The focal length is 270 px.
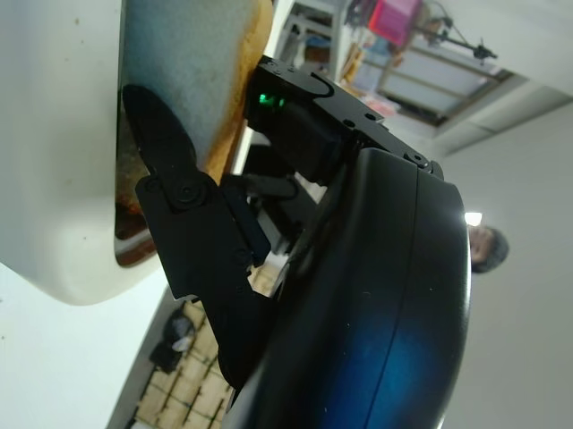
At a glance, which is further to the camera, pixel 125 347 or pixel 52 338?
pixel 125 347

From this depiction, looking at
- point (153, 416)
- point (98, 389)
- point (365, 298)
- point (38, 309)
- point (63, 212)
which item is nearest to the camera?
point (365, 298)

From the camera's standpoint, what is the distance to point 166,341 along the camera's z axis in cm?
305.7

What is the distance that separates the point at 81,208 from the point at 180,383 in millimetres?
3753

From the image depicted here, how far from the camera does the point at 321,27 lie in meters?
2.176

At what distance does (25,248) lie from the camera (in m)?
0.081

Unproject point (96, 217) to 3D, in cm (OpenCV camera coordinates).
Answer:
(-6.0, 0.2, 8.8)

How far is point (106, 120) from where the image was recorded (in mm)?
75

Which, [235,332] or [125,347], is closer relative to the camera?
[235,332]

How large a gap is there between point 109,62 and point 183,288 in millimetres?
61

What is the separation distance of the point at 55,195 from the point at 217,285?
5.2 cm

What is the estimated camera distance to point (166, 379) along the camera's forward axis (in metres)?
3.087

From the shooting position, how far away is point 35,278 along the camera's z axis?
0.088m

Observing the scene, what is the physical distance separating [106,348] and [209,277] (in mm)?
531

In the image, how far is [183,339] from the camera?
304.5 centimetres

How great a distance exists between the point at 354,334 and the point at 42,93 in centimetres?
8.7

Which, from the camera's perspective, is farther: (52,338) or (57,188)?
(52,338)

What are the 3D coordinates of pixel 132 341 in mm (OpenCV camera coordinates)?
(-304, 271, 557)

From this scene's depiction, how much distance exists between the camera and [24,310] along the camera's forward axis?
10.41 inches

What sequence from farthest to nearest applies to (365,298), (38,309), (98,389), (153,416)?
(153,416) → (98,389) → (38,309) → (365,298)

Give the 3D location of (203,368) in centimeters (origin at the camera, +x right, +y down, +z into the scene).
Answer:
(-87.6, 182.6, 311.6)

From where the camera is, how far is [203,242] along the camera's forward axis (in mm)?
73

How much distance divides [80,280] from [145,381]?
3.875 metres
